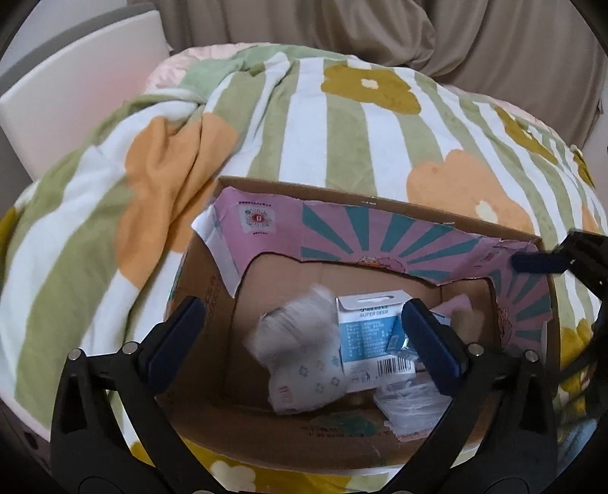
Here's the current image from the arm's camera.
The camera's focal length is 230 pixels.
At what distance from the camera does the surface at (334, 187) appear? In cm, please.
About 30.6 centimetres from the camera.
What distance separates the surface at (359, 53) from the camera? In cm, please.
63.2 centimetres.
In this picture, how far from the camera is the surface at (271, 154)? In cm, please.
I'd estimate 32.9 centimetres.
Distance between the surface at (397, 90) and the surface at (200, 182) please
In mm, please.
Somewhere around 513 millimetres.
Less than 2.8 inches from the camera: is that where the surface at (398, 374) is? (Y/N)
N
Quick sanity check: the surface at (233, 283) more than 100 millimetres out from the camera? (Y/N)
Y
